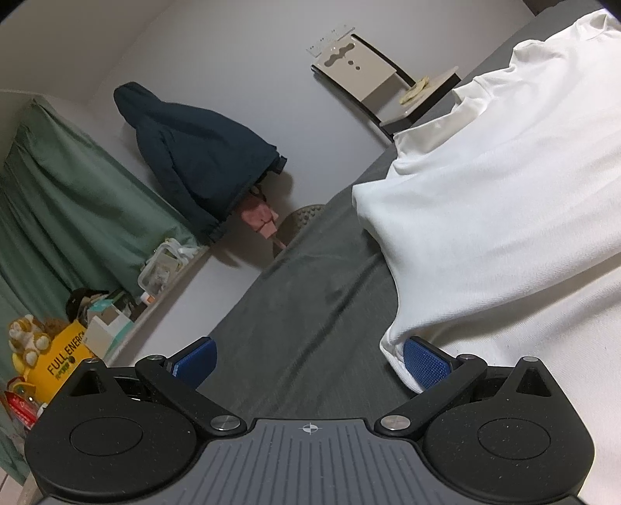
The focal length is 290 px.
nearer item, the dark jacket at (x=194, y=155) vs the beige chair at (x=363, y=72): the dark jacket
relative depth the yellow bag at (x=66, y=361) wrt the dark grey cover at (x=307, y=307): 0.338 metres
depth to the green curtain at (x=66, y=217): 0.997 metres
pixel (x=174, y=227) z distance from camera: 1.171 metres
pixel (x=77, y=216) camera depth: 1.019 metres
